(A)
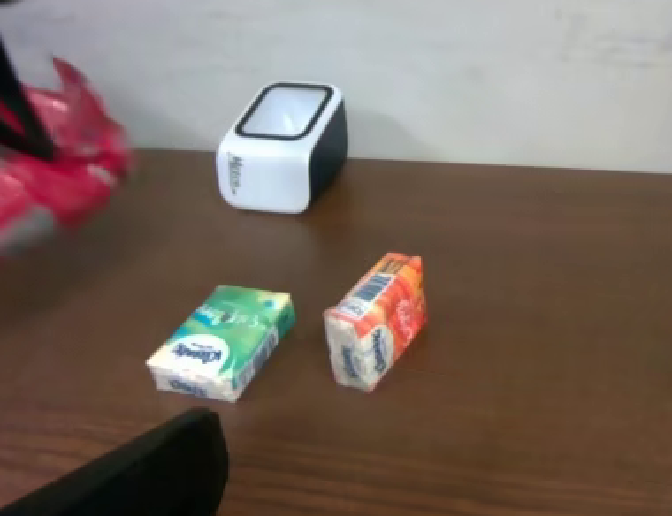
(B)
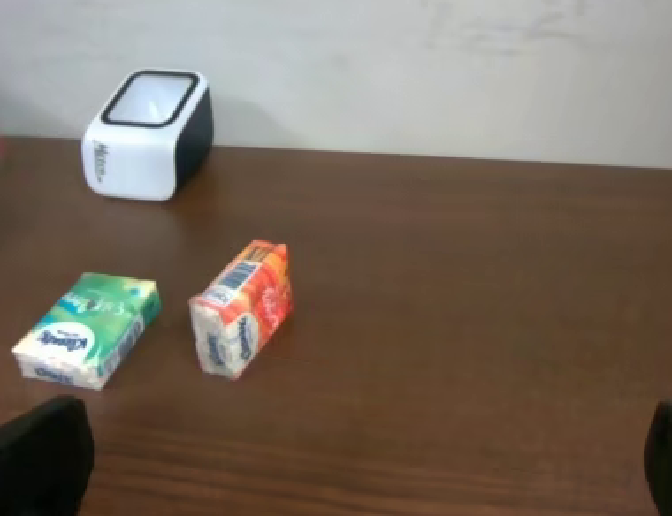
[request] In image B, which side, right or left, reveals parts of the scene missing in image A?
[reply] Right.
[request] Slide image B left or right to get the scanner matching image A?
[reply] Right.
